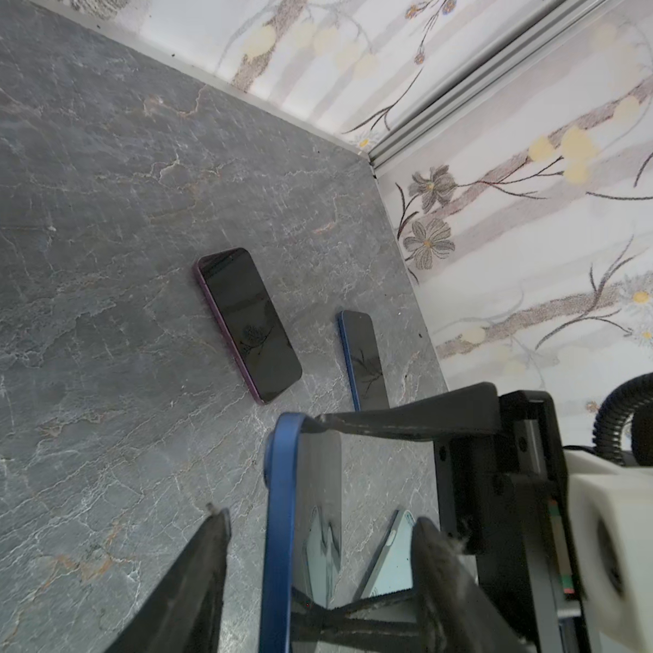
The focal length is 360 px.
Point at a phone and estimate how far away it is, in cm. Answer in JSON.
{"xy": [226, 270], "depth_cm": 36.0}
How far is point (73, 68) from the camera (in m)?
0.31
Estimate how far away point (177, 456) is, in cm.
27.7
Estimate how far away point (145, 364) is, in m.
0.28
